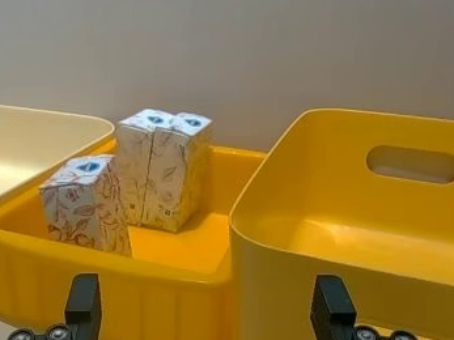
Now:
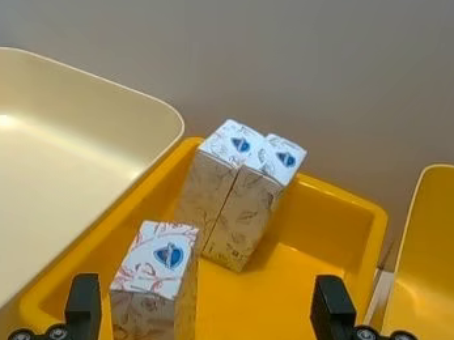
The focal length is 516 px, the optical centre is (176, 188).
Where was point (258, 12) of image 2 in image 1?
[154, 24]
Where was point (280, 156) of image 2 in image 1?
[188, 121]
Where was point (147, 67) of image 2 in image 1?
[79, 92]
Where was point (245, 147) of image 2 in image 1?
[159, 120]
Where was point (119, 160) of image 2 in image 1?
hidden
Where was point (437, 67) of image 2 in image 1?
[294, 32]
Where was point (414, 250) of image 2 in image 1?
[322, 191]
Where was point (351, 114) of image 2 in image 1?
[243, 88]
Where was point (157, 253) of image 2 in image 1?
[79, 167]
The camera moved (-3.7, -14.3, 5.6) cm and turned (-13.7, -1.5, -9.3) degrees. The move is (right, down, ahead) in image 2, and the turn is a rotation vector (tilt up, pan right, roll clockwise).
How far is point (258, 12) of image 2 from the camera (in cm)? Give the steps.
Match in image 1: (154, 24)
Lens distortion: small
With the camera's turn undone = (154, 24) rotated by (13.7, 1.5, 9.3) degrees = (206, -126)
Disparity in y = -126 - 12 = -138 px
Pixels from centre = -126 - 188 = -314 px
Depth = (focal length · move down - pixels from centre · move ahead) / disparity = (516 · (-14.3) - (-314) · 5.6) / (-138) = (-7378.8 - (-1758.4)) / (-138) = -5620.4 / (-138) = 40.7 cm
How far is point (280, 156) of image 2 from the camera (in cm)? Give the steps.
Match in image 1: (188, 121)
Lens distortion: small
With the camera's turn undone = (188, 121) rotated by (13.7, 1.5, 9.3) degrees = (225, -6)
Disparity in y = -6 - 156 = -162 px
Pixels from centre = -6 - 188 = -194 px
Depth = (focal length · move down - pixels from centre · move ahead) / disparity = (516 · (-14.3) - (-194) · 5.6) / (-162) = (-7378.8 - (-1086.4)) / (-162) = -6292.4 / (-162) = 38.8 cm
